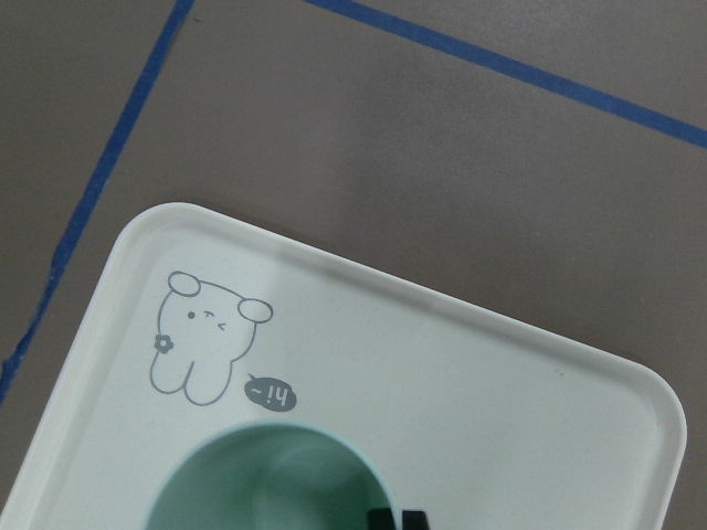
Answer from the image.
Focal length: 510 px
Find the depth of the spot at [450, 113]. Measure in inches. Digits only.
=> 11.3
What's the z-distance of the spot at [11, 310] from the camera, in inches? Digits only.
=> 11.1
Give the depth of the spot at [106, 337] relative to the camera. Measure in inches. Digits only.
=> 10.8
Could you work out the distance between the spot at [106, 337] and the spot at [450, 113], in inches? Digits only.
=> 8.9
